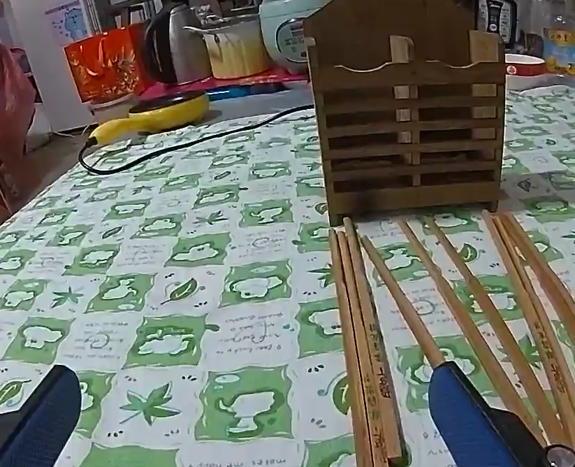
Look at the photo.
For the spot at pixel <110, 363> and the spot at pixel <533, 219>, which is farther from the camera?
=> the spot at pixel <533, 219>
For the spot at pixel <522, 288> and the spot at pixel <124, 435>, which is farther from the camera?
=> the spot at pixel <522, 288>
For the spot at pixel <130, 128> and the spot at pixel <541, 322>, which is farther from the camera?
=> the spot at pixel <130, 128>
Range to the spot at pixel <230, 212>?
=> 359 millimetres
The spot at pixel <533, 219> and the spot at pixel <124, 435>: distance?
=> 311 millimetres
